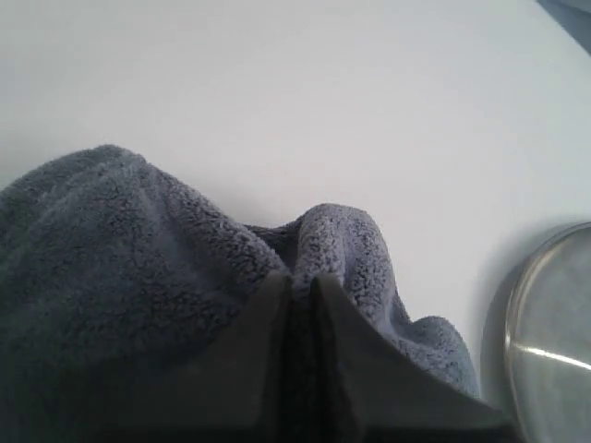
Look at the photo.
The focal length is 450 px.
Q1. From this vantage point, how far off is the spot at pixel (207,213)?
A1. 15.6 cm.

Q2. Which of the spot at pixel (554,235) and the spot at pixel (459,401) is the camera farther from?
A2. The spot at pixel (554,235).

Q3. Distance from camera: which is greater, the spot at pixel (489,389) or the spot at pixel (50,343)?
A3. The spot at pixel (489,389).

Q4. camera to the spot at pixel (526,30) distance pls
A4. 48.6 cm.

